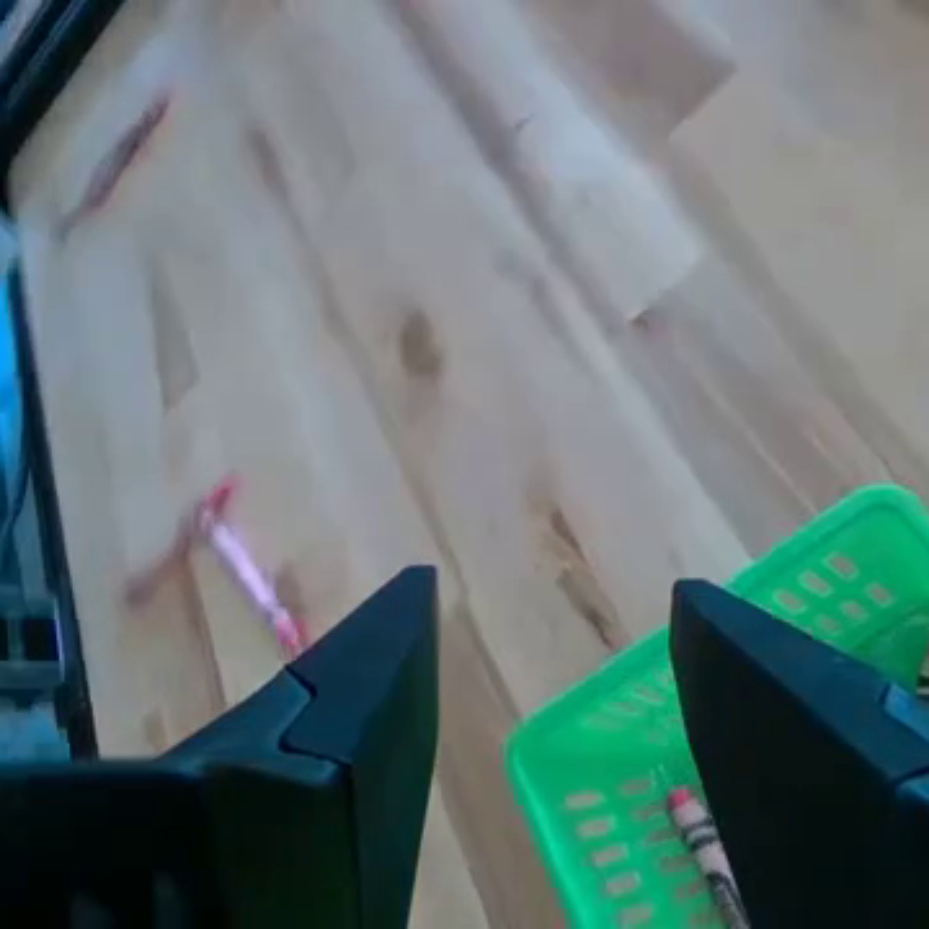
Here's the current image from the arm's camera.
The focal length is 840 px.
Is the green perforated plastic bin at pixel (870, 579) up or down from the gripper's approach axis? down
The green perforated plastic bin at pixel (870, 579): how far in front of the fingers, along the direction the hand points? roughly 77 mm
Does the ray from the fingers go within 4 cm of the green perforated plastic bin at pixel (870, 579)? no
